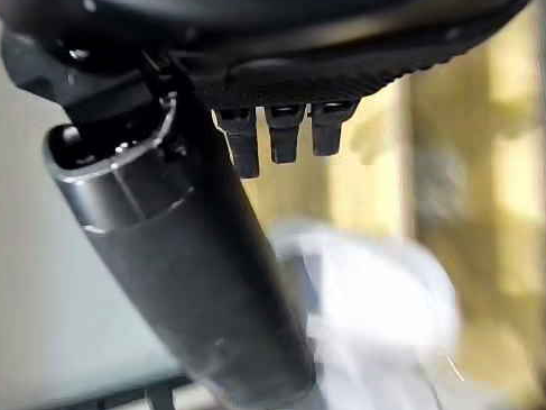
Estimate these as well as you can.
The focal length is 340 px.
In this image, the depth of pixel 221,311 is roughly 7.8 centimetres.
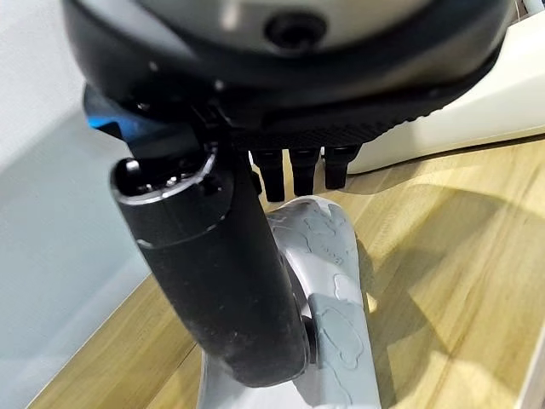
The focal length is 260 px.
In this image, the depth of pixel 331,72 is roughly 4.5 centimetres.
